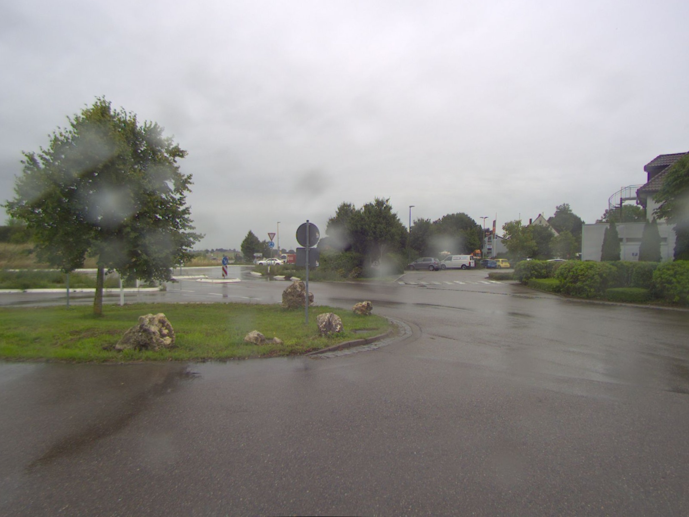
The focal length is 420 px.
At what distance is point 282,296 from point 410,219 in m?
49.6

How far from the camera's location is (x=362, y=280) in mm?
29904

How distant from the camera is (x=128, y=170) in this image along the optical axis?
41.1ft

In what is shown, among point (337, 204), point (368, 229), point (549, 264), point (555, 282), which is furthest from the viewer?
point (337, 204)

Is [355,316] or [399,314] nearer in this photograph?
[355,316]

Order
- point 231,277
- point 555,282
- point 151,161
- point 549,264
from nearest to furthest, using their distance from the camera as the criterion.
point 151,161, point 555,282, point 549,264, point 231,277

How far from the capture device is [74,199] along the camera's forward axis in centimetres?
1022

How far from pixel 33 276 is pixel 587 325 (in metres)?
26.0

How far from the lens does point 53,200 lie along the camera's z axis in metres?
9.93

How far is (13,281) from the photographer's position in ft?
71.6

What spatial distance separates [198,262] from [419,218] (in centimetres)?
3086

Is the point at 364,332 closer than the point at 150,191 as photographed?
Yes

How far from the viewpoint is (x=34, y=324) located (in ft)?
25.2

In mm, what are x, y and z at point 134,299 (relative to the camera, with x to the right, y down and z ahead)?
(-8496, 1588, 16643)

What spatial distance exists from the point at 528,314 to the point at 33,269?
28.0 metres

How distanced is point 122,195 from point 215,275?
20.1 meters

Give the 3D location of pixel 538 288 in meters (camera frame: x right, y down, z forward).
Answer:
(10.39, 1.52, 23.40)

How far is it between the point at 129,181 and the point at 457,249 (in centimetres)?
5997

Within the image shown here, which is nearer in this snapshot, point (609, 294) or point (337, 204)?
point (609, 294)

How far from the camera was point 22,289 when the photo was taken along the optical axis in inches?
839

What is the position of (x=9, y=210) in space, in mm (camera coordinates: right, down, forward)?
(-8216, -1130, 9961)

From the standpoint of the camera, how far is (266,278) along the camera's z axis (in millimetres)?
39598

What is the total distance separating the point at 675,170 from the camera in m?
20.6
